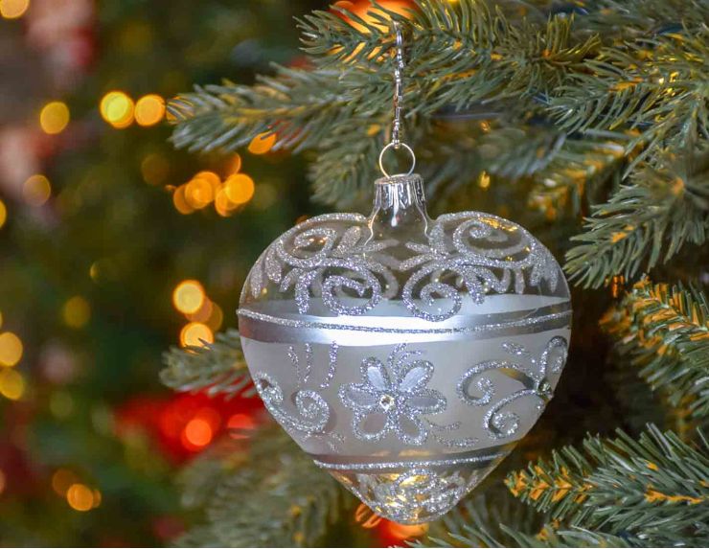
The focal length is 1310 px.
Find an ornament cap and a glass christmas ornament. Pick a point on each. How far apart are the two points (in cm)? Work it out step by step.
Ornament cap: pixel (400, 206), depth ≈ 31.7 cm
Glass christmas ornament: pixel (407, 341), depth ≈ 29.2 cm
Gap in the image plane ≈ 3.1 cm
Depth gap = 31.7 − 29.2 = 2.5 cm
Distance = √(gap in the image plane² + depth gap²) = √(3.1² + 2.5²) = 4.0 cm
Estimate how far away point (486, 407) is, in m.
0.300
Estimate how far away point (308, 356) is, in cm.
30.1
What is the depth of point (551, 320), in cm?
30.4
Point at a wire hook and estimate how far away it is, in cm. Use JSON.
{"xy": [397, 103], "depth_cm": 31.6}
